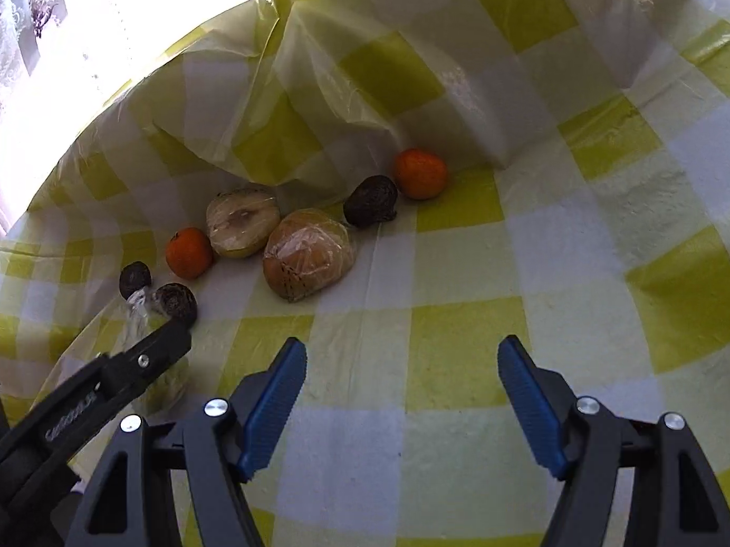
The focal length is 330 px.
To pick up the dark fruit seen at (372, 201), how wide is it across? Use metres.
Around 0.039 metres across.
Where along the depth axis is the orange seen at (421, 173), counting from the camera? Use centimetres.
21.0 centimetres, roughly.
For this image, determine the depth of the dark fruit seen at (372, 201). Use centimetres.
Close to 21.1 centimetres.
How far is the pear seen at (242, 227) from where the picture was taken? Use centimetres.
It's roughly 22.6 centimetres from the lens.
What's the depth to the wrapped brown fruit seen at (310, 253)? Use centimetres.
18.2 centimetres.
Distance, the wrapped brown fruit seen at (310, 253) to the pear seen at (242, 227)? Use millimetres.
The distance is about 84 millimetres.
